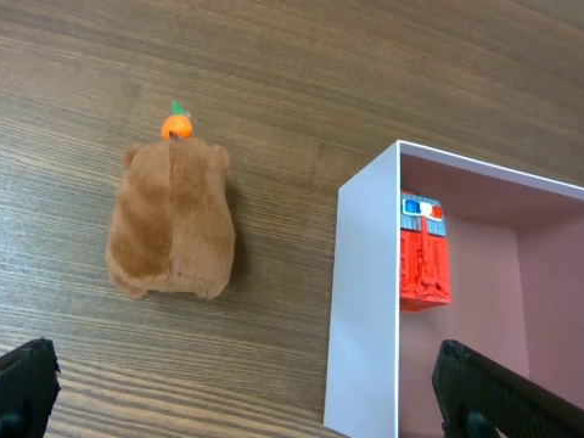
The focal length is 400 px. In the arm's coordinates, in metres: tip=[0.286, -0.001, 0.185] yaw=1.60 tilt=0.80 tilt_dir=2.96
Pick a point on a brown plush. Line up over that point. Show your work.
Brown plush: at (172, 236)
Where the gripper would land: (184, 354)
Error right in the picture ≈ -0.016 m
Error up in the picture ≈ 0.061 m
Picture right, in the arm's axes = (cos(yaw), sin(yaw)) = (cos(1.60), sin(1.60)) = (-0.029, 1.000)
Picture up, in the arm's axes = (-sin(yaw), cos(yaw)) = (-1.000, -0.029)
Move = error right · picture right + error up · picture up = -0.016 · (-0.029, 1.000) + 0.061 · (-1.000, -0.029) = (-0.061, -0.018) m
New position = tip + move = (0.286, -0.001) + (-0.061, -0.018) = (0.225, -0.019) m
Length of the move = √((-0.061)² + (-0.018)²) = 0.064 m
Lined up before the move (within 0.02 m)? 0.064 ≥ 0.02, so no
